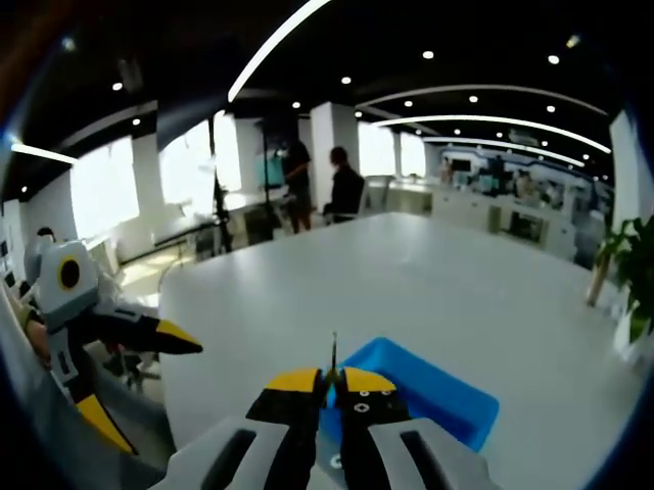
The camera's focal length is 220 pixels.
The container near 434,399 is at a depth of 0.19 m.
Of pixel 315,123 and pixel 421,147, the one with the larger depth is pixel 421,147.
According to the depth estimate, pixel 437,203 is 2.34 m from the camera.
